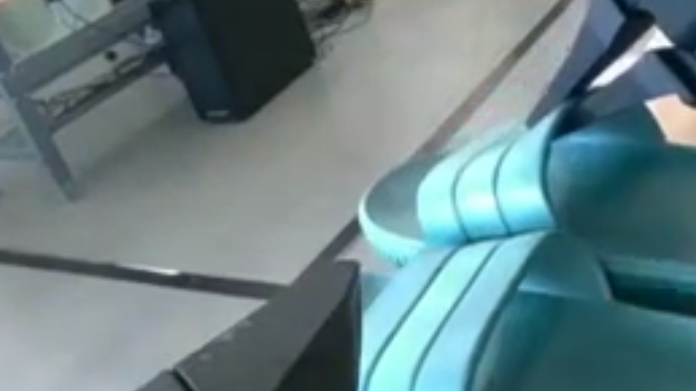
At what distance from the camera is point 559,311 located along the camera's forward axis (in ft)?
1.130

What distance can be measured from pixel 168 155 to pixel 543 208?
11.450 feet

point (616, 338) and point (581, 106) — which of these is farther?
point (581, 106)

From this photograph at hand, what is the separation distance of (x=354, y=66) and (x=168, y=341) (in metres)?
1.861

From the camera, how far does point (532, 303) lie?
1.137 feet

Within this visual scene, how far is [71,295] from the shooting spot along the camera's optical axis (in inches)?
114.82

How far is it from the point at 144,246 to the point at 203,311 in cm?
60.3

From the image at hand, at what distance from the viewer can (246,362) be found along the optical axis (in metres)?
0.078

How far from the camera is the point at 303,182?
10.204 ft

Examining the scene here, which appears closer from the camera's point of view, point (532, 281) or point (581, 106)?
point (532, 281)

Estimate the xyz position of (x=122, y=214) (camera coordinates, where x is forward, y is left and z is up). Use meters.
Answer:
(3.366, 0.814, -0.066)

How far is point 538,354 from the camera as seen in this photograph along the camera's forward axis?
0.334m

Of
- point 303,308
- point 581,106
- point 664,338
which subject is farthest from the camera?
point 581,106

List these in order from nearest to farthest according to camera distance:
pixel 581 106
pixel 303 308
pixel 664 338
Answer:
pixel 303 308 < pixel 664 338 < pixel 581 106

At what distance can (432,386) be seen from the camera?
0.299 meters

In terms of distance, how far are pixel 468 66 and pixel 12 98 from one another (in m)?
1.791

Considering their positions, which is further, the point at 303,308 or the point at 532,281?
the point at 532,281

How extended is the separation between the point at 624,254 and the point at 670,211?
0.039m

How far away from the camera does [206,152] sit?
365.6cm

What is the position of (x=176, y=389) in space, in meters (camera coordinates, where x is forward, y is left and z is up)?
(0.073, 0.013, -0.016)

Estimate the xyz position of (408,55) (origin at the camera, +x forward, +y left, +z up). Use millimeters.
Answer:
(3903, -281, 630)

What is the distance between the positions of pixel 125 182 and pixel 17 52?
677mm

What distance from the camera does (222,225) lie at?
3.030 metres
